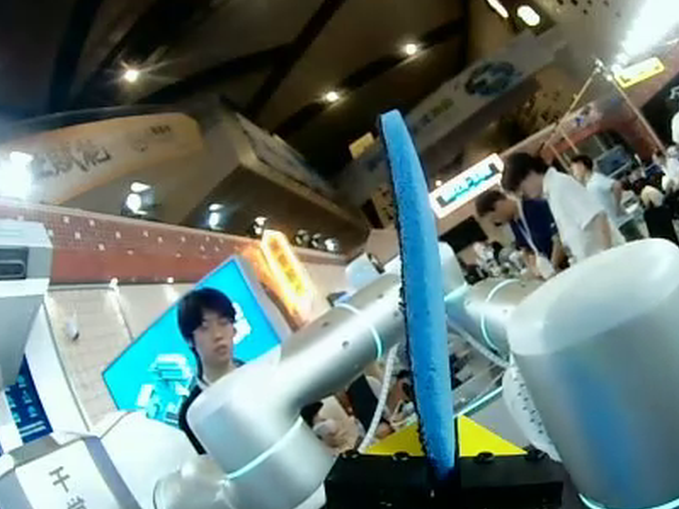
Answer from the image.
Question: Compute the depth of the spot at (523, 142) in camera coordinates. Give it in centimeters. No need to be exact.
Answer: approximately 598cm

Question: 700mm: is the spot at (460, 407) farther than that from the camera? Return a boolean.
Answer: true

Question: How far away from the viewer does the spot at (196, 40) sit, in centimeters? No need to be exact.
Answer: approximately 349cm

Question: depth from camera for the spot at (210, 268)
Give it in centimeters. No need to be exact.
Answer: approximately 413cm

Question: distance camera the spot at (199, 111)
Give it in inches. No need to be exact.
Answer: approximately 179in

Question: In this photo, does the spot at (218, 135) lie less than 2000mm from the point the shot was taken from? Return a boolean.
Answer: false

